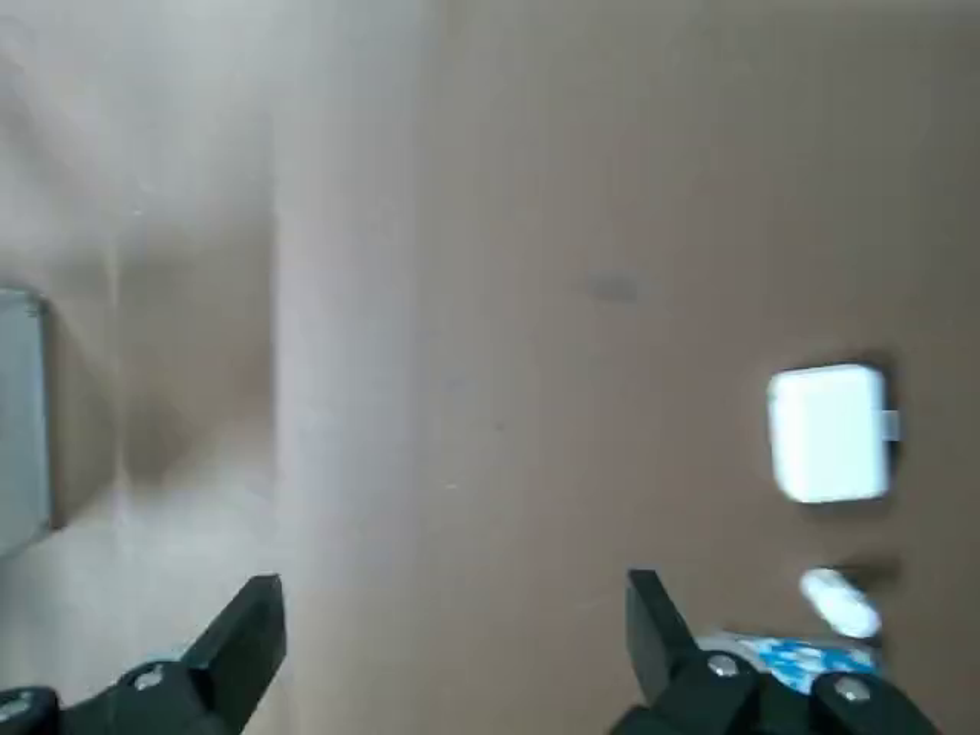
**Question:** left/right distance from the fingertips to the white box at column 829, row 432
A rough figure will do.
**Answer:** For the white box at column 829, row 432: 27 centimetres to the right.

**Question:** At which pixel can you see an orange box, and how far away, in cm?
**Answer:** I can't tell, because I don't see any orange box.

